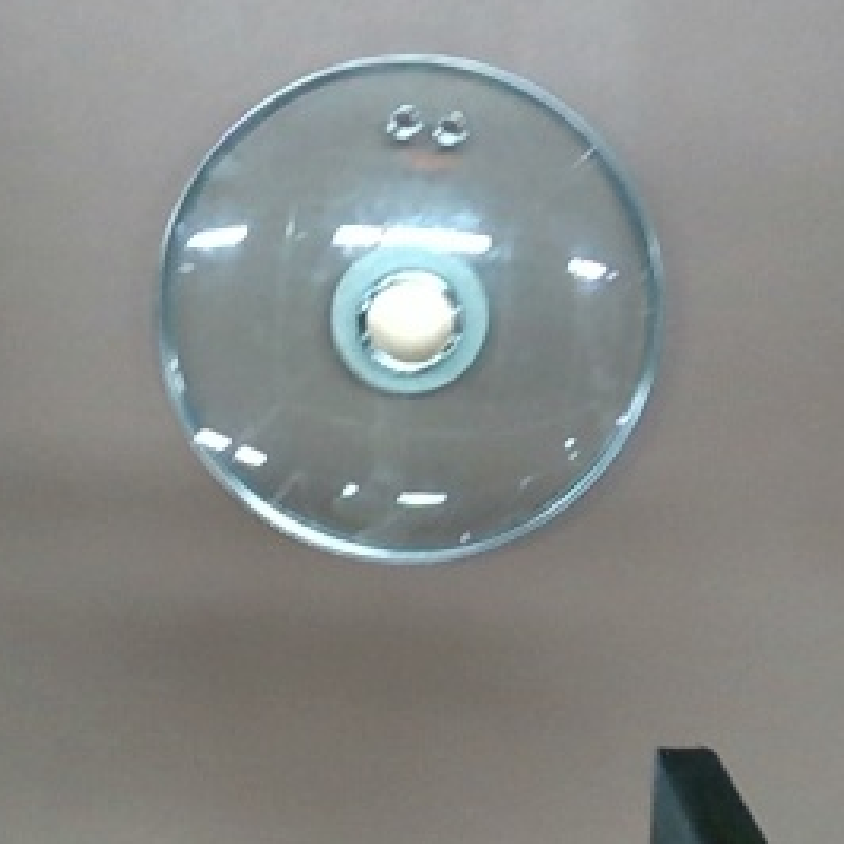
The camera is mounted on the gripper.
Question: How far off is the lid seen at <407, 315> from whoever took this picture? In centimeters, please.
Answer: 52.5cm

Question: Edge to edge, how wide is the lid seen at <407, 315>? In centimeters, please.
Answer: 23.6cm

